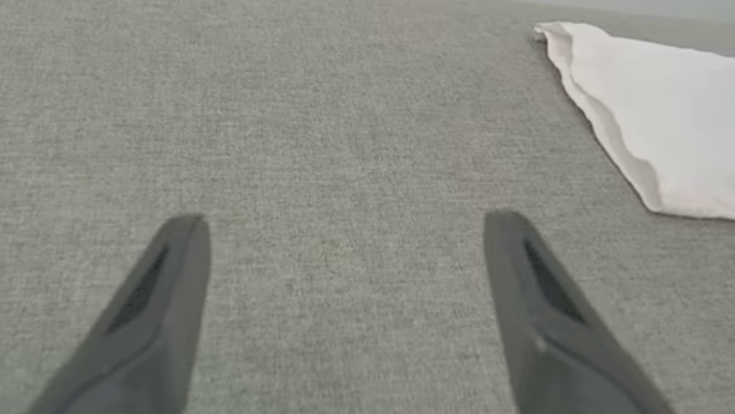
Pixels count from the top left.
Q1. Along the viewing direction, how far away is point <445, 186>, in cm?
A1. 23.2 centimetres.

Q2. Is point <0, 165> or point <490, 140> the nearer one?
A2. Point <0, 165>.

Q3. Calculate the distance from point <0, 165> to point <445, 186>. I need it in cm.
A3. 14.0 centimetres.

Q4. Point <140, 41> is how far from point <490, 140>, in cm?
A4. 14.2 centimetres.

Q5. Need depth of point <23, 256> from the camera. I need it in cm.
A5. 18.8 centimetres.

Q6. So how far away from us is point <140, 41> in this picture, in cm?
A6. 26.6 centimetres.

